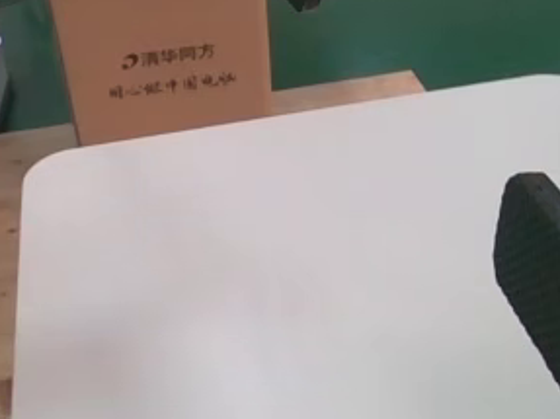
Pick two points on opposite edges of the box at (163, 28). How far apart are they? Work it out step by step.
Physical span ~ 38.3 cm
Edges: (60, 46), (266, 12)
Span in pixels = sqrt((266 - 60)**2 + (46 - 12)**2) = 209 px
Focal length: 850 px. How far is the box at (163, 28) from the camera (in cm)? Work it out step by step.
Depth = focal length * physical span / span in pixels = 850 * 38.3 / 209 = 155.8 cm
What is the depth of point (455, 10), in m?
2.50
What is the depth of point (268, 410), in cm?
56.0
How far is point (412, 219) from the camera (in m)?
0.71
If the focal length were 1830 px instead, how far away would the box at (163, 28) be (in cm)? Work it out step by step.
Depth = focal length * physical span / span in pixels = 1830 * 38.3 / 209 = 335.4 cm
